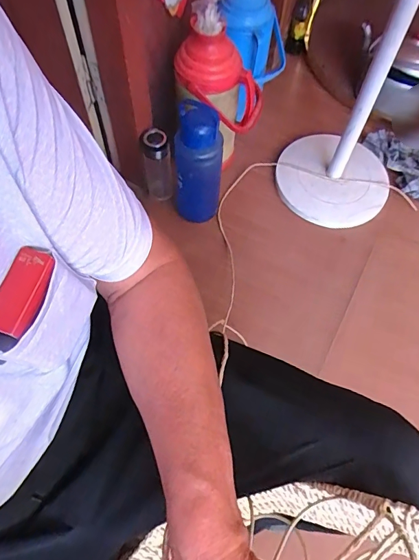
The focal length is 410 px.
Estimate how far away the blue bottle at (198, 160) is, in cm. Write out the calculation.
Edges: (198, 101), (198, 222)
Real span ~ 26.9 cm
Span in pixels = 222 - 101 = 121 px
Distance = focal length * real span / span in pixels = 410 * 26.9 / 121 = 91.1 cm
